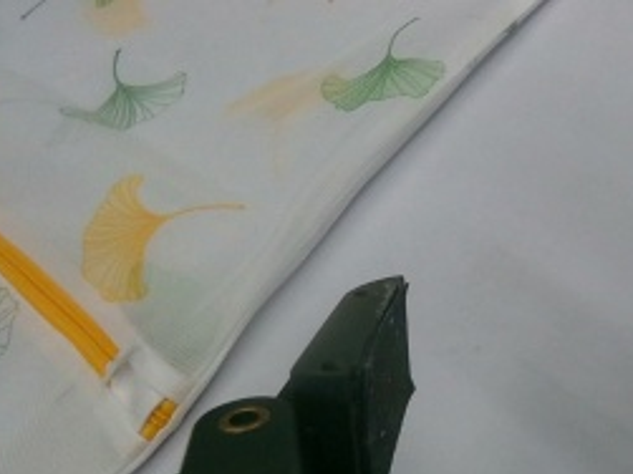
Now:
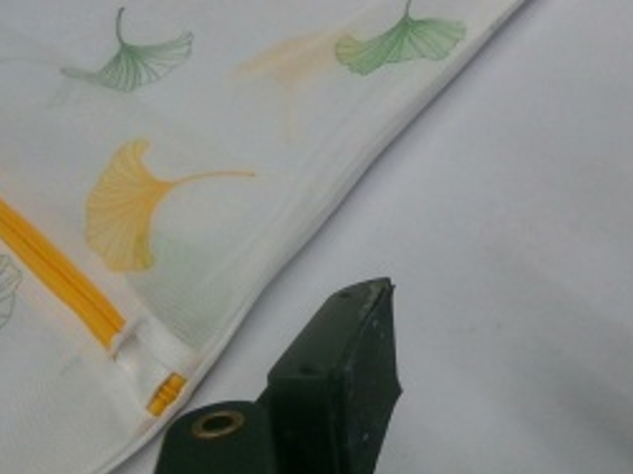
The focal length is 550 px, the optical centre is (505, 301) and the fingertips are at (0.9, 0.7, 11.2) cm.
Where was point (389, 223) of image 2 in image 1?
[373, 251]
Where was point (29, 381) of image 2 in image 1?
[24, 409]
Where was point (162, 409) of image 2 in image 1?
[154, 433]
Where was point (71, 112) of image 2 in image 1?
[69, 150]
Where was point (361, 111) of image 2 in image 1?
[346, 146]
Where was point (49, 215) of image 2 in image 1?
[46, 249]
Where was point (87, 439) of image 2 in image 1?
[81, 464]
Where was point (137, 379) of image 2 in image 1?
[130, 405]
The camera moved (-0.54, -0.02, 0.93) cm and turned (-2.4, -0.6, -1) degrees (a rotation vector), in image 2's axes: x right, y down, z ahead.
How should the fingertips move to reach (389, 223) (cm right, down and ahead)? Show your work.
Same point in image 1: (373, 251)
Lens distortion: small
Corrected for the turn = (373, 251) rotated by (2.4, 0.6, 1) degrees = (380, 226)
Disparity in x = 380 - 389 = -9 px, too small to triangulate
Depth by eye ≈ 18.4 cm
Right of the camera = (x - centre x) × depth / focal length = (389 - 505) × 18.4 / 550 = -3.9 cm
Down from the camera = (y - centre y) × depth / focal length = (223 - 301) × 18.4 / 550 = -2.6 cm
From the fingertips = (right, down, depth) - fingertips = (-3.9, -2.6, 18.4) - (0.9, 0.7, 11.2) = (-4.8, -3.3, 7.2) cm
If I closed now, would that point be between the fingertips? no
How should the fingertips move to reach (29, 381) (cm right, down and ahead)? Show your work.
Same point in image 1: (24, 409)
Lens distortion: small
Corrected for the turn = (24, 409) rotated by (2.4, 0.6, 1) degrees = (36, 376)
Disparity in x = 36 - 29 = 7 px, too small to triangulate
Depth by eye ≈ 17.8 cm
Right of the camera ≈ -15.6 cm
Down from the camera ≈ 2.6 cm
From the fingertips = (right, down, depth) - fingertips = (-15.6, 2.6, 17.8) - (0.9, 0.7, 11.2) = (-16.5, 1.9, 6.6) cm
If I closed now, would that point be between the fingertips? no
